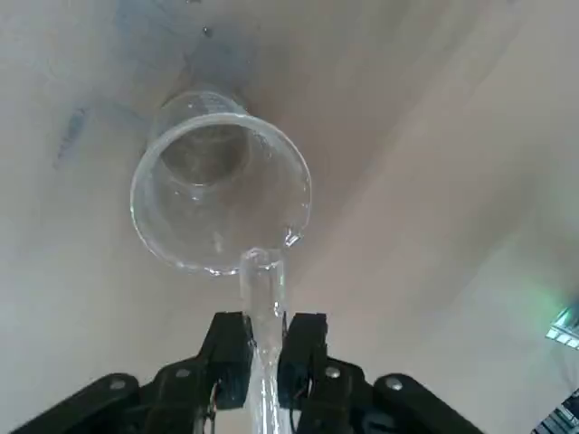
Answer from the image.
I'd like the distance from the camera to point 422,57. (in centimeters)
25.0 cm
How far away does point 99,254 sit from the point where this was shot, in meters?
0.247 m
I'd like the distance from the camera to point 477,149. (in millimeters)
305 mm
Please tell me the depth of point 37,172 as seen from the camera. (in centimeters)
21.0 cm
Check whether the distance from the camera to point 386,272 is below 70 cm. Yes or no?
yes
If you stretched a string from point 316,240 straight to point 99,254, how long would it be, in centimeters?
16.6 cm
